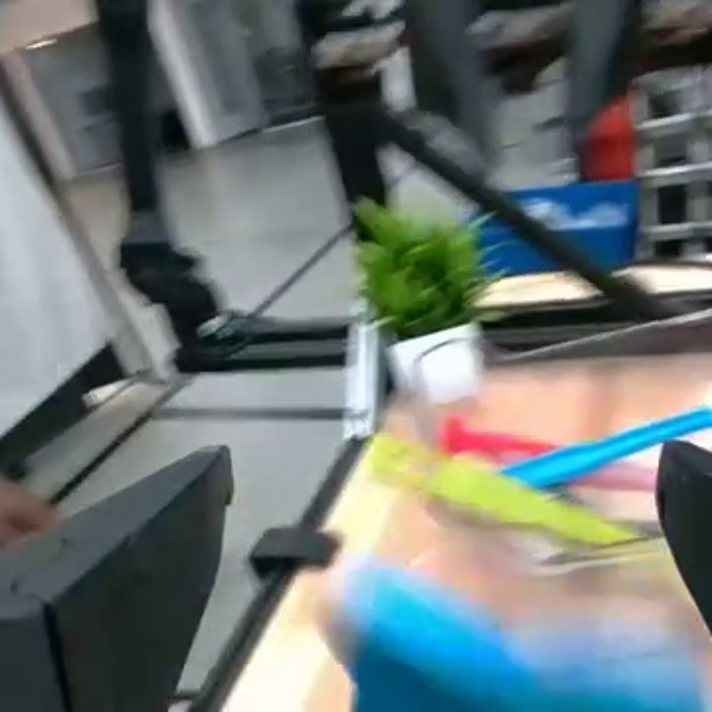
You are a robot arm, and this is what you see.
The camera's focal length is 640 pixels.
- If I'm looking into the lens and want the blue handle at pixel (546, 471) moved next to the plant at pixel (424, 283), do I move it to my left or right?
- right
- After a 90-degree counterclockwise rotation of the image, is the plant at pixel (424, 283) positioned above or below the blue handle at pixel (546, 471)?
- below
